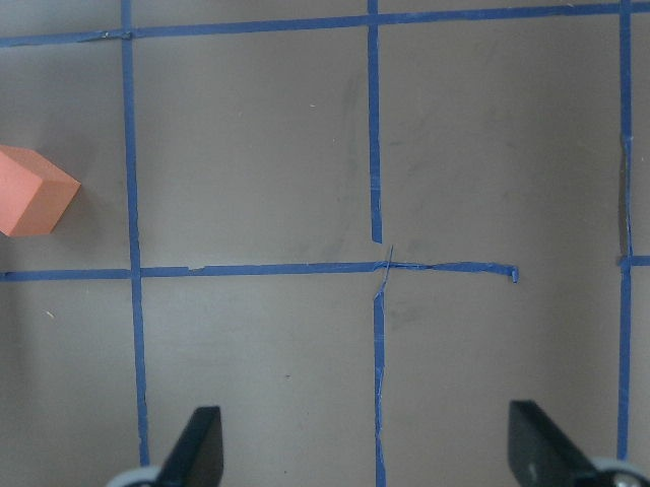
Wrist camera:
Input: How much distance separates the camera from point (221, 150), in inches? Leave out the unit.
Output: 18.3
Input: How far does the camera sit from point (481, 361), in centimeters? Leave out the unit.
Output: 46.6
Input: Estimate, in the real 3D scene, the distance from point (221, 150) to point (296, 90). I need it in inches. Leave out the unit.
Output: 3.7
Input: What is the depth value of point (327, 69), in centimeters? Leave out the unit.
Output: 45.4
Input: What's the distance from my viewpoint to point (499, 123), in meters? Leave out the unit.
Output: 0.448
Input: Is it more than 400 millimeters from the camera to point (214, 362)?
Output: Yes.
